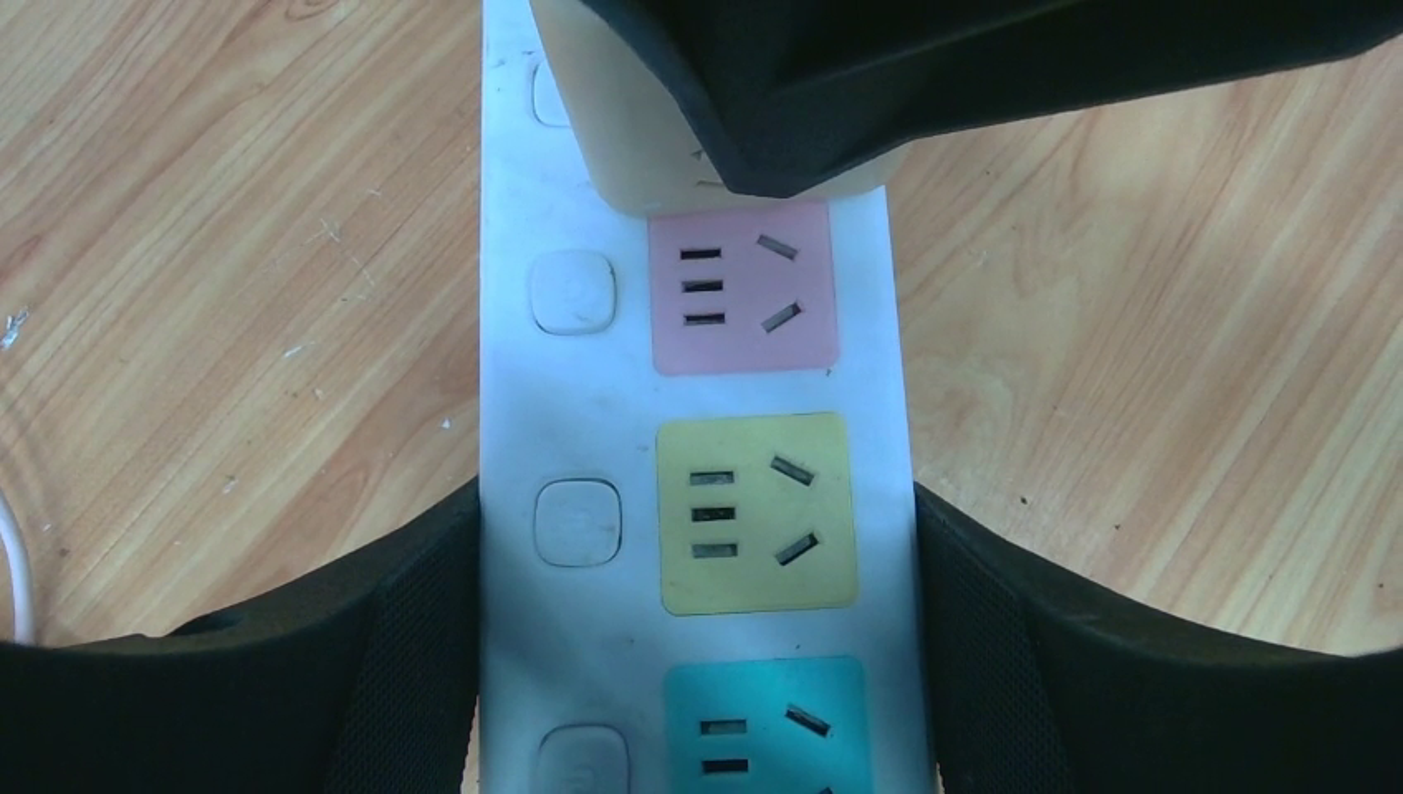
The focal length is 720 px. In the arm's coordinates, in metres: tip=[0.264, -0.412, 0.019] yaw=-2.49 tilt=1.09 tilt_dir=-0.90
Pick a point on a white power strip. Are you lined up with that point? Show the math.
White power strip: at (703, 640)
Spot straight below the gripper: (710, 492)
Gap right in the image ≈ 0.000 m
Gap up in the image ≈ -0.028 m
Image right, in the arm's axes = (cos(yaw), sin(yaw)) = (cos(-2.49), sin(-2.49)) = (-0.795, -0.606)
Image up, in the arm's axes = (-sin(yaw), cos(yaw)) = (0.606, -0.795)
Move = gap right · image right + gap up · image up = 0.000 · (-0.795, -0.606) + (-0.028) · (0.606, -0.795) = (-0.017, 0.022) m
Goal = tip + move = (0.264, -0.412) + (-0.017, 0.022) = (0.247, -0.390) m
Length of the move = √((-0.017)² + 0.022²) = 0.028 m
Lined up (within 0.02 m)? 0.028 ≥ 0.02, so no
